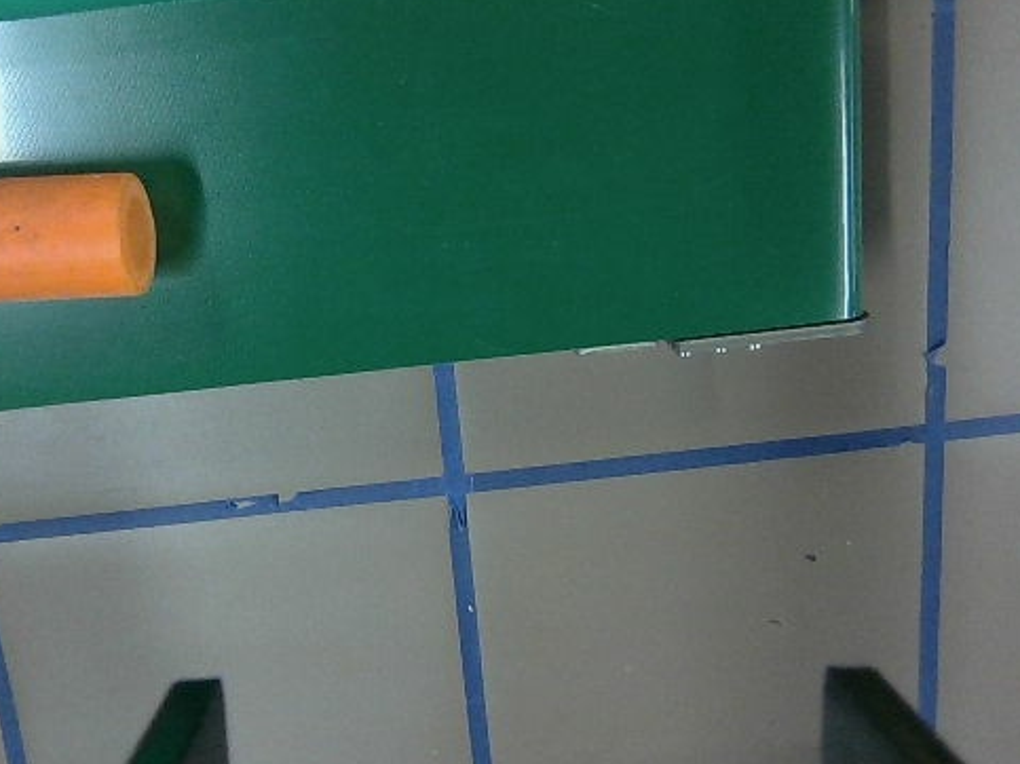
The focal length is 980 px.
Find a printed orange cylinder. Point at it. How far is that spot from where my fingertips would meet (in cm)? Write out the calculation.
Where the fingertips would meet: pixel (517, 695), depth ~ 16.0 cm
Printed orange cylinder: pixel (11, 237), depth ~ 35.1 cm
Forward = object depth - fingertip depth = 35.1 - 16.0 = 19.1 cm
Right of the fingertips ~ -16.7 cm
Down from the fingertips ~ -9.5 cm
Straight-line distance = sqrt(forward**2 + right**2 + down**2) = sqrt(19.1**2 + (-16.7)**2 + (-9.5)**2) = 27.1 cm
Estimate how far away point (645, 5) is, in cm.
36.5
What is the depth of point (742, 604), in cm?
50.6
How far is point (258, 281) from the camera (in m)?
0.387
